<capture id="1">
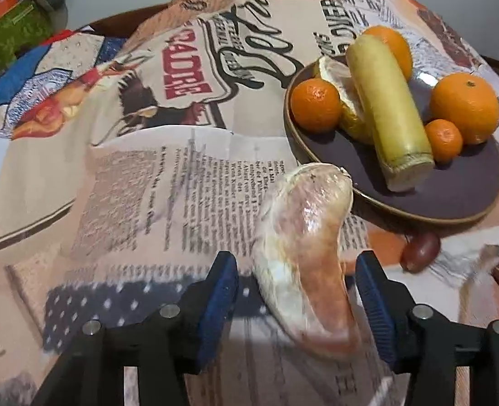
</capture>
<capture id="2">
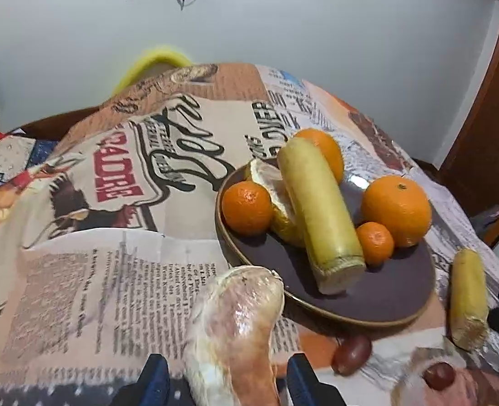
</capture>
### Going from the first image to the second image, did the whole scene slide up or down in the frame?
down

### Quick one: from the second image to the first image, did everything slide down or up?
up

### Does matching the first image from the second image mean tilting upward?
no

